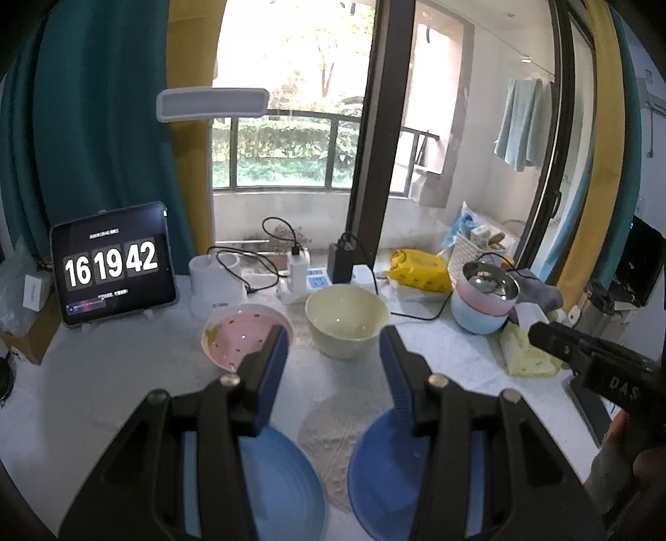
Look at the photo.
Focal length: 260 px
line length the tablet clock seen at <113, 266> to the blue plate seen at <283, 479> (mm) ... 403
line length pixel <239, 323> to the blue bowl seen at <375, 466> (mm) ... 257
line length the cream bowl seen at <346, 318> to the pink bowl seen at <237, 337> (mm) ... 173
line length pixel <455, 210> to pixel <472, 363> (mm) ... 2274
